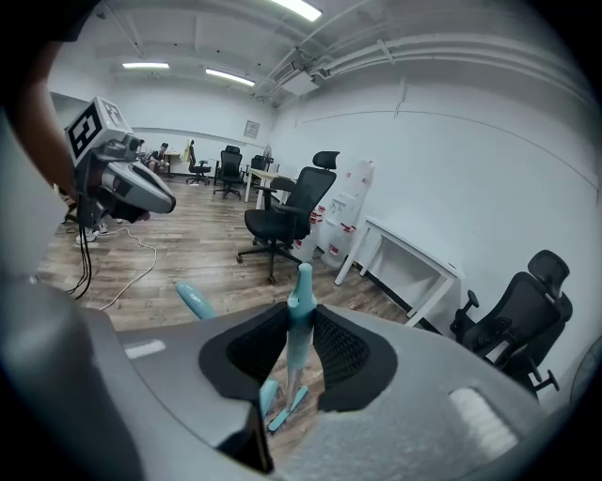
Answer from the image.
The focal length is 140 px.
In terms of depth, which comes first from the camera: the spot at (316,146) or the spot at (352,270)? Tell me briefly.
It looks like the spot at (352,270) is nearer.
In terms of depth, which comes first from the camera: the spot at (288,135) or the spot at (239,236)? Tell me briefly.
It looks like the spot at (239,236) is nearer.
In terms of depth, which comes first from the camera: the spot at (266,228) or the spot at (292,116)? Tell me briefly.
It looks like the spot at (266,228) is nearer.
If you stretched a string from the spot at (239,236) straight to the spot at (288,135), how long would it be, in m? Round it. Tell me briefly.
~3.1 m
Calculate the distance from the spot at (316,146) to the spot at (266,228). [m] Round it. Tell me briefly.
~2.2 m
I need the actual distance from the spot at (352,270) to the spot at (292,116), not the on-screen one. [m] Round it. Tell me briefly.
Straight line: 4.0 m.
Please tell me the depth of the spot at (286,288) as seen from the camera. [m] Round it. Tell me briefly.
1.2 m.
